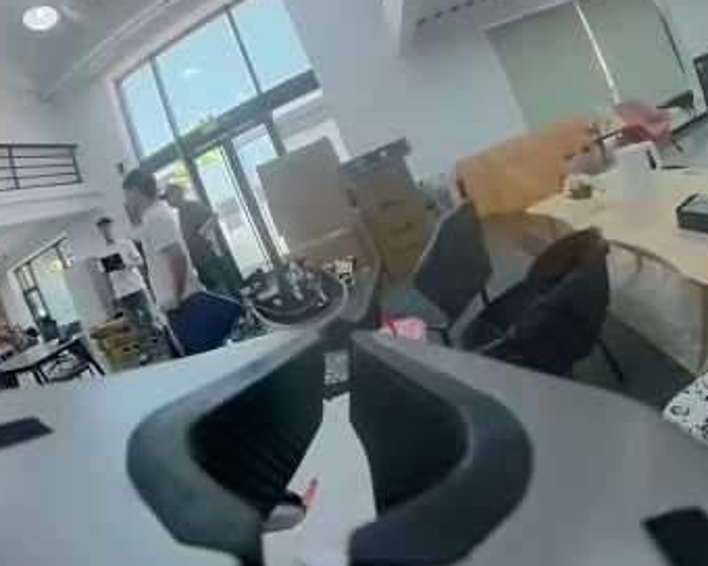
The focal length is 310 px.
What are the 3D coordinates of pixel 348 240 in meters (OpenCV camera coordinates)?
(-0.044, -0.364, 2.724)

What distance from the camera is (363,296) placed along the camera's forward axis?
115.2cm

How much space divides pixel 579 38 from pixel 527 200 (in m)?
2.44

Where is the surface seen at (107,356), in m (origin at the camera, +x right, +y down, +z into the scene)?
(-3.328, 1.227, 3.807)

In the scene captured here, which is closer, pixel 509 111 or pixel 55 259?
pixel 509 111

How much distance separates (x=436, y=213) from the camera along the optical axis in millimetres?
3470

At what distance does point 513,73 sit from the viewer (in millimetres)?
3203

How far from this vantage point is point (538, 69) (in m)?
3.13

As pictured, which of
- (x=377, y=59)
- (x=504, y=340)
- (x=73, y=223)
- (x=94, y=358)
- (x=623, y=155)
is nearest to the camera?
(x=504, y=340)

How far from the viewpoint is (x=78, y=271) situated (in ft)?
14.96

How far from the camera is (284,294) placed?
116.5 cm

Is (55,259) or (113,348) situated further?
(55,259)

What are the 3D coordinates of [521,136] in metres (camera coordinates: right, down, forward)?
(2.143, -1.708, 3.367)

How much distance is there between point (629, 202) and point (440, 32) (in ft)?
11.29

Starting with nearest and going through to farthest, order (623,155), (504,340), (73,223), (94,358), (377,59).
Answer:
1. (504,340)
2. (623,155)
3. (94,358)
4. (377,59)
5. (73,223)

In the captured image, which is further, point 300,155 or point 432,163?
point 432,163

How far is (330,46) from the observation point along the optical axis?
10.806 ft

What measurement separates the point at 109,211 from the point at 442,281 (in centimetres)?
585.4

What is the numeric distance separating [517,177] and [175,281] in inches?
150.80

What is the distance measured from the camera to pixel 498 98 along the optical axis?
10.949 ft

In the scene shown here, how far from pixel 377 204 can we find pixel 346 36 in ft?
8.17

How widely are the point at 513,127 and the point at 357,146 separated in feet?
6.83

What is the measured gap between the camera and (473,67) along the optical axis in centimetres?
321.5
